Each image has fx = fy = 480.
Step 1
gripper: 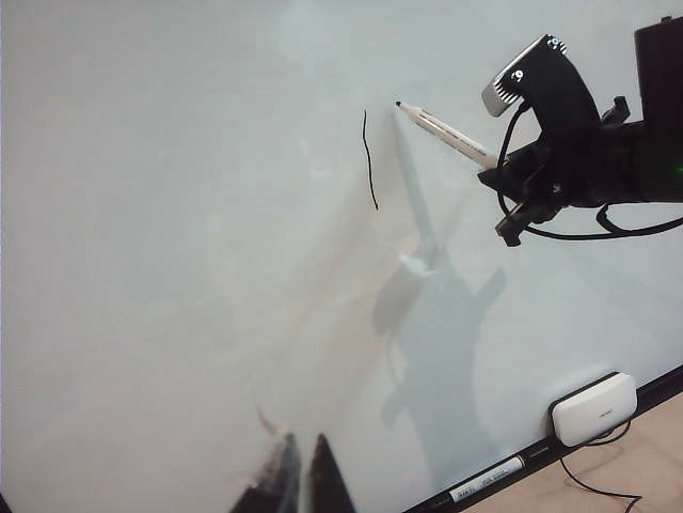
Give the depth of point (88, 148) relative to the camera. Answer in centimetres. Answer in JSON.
{"answer_cm": 42.7}
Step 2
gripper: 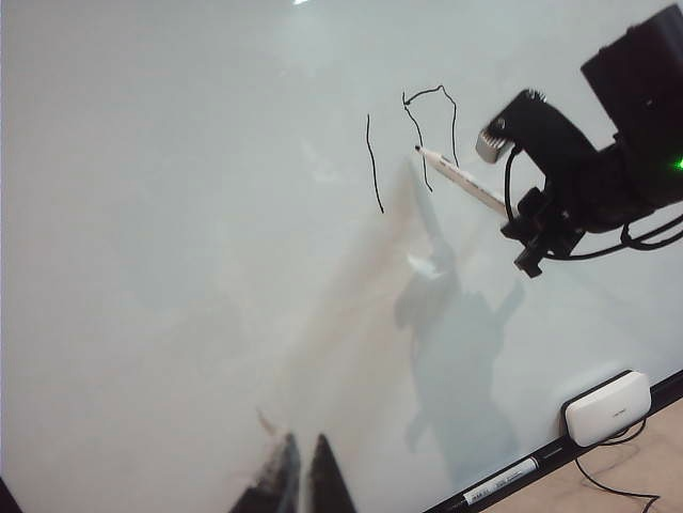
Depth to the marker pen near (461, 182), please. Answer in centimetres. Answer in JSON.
{"answer_cm": 48.9}
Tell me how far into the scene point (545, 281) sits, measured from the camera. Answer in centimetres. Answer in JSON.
{"answer_cm": 60.6}
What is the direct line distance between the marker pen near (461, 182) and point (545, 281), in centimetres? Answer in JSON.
{"answer_cm": 20.5}
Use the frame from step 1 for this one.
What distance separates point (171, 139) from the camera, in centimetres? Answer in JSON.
{"answer_cm": 44.6}
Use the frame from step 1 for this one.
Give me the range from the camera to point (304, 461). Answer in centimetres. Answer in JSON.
{"answer_cm": 55.5}
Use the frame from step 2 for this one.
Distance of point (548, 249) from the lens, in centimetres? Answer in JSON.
{"answer_cm": 37.2}
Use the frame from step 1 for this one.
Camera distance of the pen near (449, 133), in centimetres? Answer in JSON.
{"answer_cm": 52.2}
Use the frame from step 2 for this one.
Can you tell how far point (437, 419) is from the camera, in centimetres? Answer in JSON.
{"answer_cm": 59.3}
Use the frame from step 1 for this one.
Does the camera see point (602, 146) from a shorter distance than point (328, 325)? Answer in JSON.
{"answer": true}
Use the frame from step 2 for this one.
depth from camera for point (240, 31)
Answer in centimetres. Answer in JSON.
{"answer_cm": 44.9}
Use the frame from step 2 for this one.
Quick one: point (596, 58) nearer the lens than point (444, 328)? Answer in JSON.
{"answer": true}
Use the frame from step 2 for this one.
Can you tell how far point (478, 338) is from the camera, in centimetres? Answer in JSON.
{"answer_cm": 59.0}
